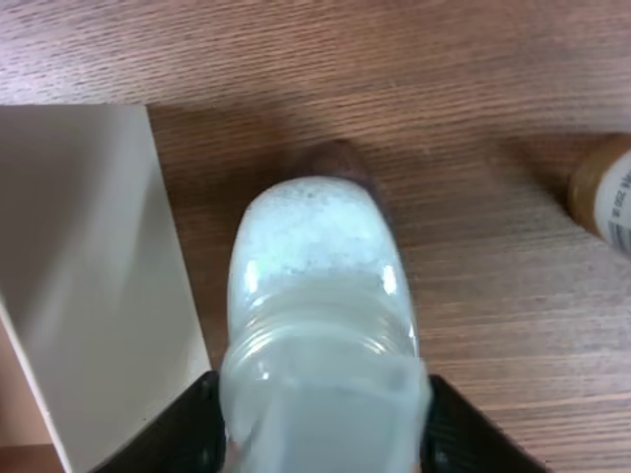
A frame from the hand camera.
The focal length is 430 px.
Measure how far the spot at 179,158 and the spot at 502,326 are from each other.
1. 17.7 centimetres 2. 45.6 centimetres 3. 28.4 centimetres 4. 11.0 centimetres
1.
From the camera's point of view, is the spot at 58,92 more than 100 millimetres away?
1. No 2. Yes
2.
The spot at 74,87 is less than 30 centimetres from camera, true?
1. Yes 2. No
1.
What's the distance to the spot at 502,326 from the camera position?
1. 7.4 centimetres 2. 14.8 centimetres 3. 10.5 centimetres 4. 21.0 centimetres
4.
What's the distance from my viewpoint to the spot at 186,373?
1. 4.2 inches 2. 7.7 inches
2.
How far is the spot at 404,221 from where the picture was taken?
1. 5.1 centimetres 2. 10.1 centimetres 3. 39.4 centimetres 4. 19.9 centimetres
4.
